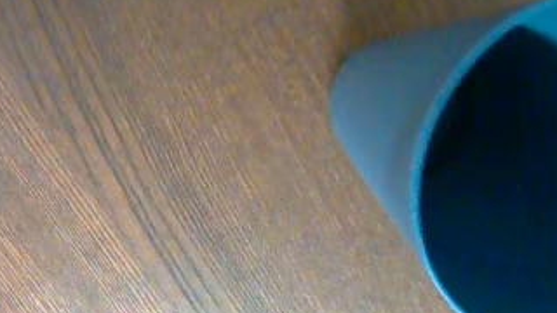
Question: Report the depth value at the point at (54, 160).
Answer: Around 28.9 centimetres

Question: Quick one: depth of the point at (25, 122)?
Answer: Around 28.5 centimetres

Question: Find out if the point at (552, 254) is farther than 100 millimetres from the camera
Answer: Yes

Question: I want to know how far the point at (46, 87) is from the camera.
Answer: Around 28.2 centimetres

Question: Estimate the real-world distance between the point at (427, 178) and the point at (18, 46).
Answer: Around 21.8 centimetres

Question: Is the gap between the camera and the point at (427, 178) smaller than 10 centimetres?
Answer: No

